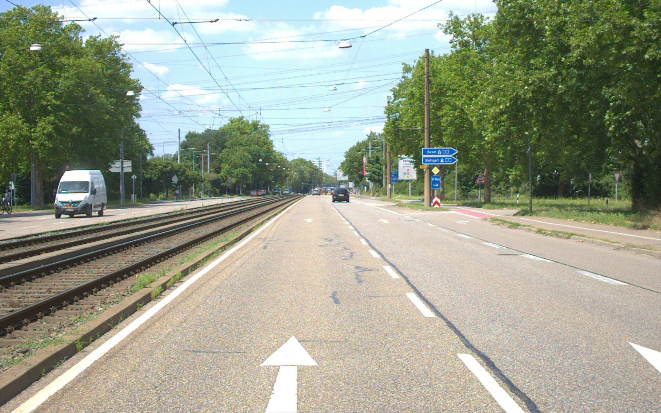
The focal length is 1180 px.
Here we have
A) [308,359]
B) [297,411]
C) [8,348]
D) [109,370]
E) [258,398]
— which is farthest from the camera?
[8,348]

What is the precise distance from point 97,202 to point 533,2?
28.6 metres

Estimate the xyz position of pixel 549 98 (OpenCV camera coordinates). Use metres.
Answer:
(11.33, -5.27, 60.43)

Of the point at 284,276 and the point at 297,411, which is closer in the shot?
the point at 297,411

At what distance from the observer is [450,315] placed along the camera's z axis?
569 inches

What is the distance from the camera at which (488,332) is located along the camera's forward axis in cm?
1274

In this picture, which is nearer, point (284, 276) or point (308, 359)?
point (308, 359)

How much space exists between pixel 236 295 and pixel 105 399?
8.00 metres

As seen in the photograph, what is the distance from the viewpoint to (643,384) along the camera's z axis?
9414 millimetres

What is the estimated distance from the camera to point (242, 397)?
8.71 metres

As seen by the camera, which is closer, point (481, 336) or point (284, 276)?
point (481, 336)

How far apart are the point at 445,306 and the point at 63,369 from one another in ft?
22.4

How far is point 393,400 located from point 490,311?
659 cm

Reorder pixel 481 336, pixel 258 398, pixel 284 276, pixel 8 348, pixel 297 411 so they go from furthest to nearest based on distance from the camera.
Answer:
pixel 284 276 > pixel 481 336 > pixel 8 348 > pixel 258 398 > pixel 297 411

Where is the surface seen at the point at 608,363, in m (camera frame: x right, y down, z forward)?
(2.51, 1.43, 10.56)

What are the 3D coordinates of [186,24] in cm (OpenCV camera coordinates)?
(-364, -453, 3025)

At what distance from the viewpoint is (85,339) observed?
10930 mm

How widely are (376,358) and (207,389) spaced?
2174 mm

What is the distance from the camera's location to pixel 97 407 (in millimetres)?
8201

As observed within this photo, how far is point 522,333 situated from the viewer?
12.7 m

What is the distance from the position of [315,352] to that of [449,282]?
8.73 meters

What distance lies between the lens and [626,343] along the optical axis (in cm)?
1196

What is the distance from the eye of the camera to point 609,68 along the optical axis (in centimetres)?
4376
